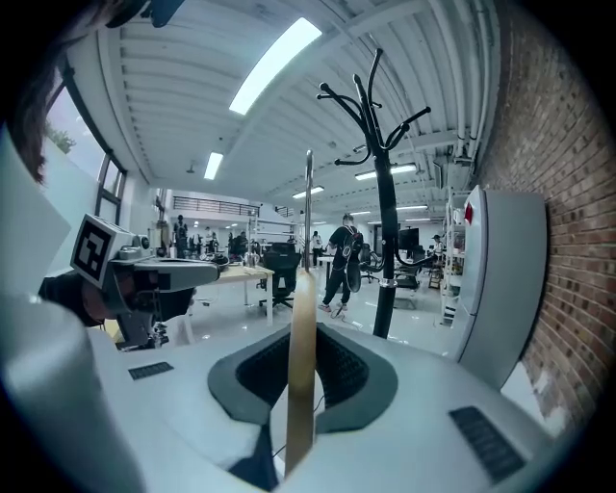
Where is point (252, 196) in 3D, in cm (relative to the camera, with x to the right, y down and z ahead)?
(-181.5, -168.1, 439.7)

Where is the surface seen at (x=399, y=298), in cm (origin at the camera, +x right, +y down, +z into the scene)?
(202.1, 109.5, 280.2)

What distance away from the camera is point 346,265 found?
2053 millimetres

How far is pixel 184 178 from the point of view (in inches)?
119.50

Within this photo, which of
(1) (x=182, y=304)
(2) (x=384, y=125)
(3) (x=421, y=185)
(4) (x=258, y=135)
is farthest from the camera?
(3) (x=421, y=185)

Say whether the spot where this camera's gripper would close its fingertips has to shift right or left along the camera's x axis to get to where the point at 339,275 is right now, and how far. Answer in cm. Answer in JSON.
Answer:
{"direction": "right", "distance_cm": 47.7}

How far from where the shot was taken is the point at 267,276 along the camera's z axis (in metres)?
1.604

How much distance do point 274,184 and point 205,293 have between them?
3396 mm

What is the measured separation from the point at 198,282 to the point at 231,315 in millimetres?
2246

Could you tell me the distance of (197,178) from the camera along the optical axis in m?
3.181

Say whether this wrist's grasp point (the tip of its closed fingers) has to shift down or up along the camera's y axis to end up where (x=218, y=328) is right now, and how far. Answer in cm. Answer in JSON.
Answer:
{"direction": "down", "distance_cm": 97.3}

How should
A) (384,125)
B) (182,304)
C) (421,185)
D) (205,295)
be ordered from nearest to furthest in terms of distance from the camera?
1. (182,304)
2. (384,125)
3. (205,295)
4. (421,185)

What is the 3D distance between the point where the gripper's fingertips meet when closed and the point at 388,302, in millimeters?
380

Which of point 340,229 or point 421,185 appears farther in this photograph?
point 421,185

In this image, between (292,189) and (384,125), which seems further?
(292,189)

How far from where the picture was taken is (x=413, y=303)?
7.974ft

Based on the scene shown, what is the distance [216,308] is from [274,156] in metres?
3.063

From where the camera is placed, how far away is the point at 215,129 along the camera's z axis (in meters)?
1.677

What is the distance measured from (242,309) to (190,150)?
10.354 ft

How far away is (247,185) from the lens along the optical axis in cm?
403.0

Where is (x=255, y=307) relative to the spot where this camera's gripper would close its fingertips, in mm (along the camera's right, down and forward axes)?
(-886, 947, 2163)

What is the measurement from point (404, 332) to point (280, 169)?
3.978 meters

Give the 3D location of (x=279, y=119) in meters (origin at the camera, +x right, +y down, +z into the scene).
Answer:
(-0.422, -1.886, 1.690)

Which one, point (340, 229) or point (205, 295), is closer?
point (340, 229)

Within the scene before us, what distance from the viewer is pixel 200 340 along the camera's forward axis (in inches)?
48.94

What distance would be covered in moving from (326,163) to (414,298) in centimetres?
356.8

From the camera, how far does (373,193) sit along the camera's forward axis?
4.122m
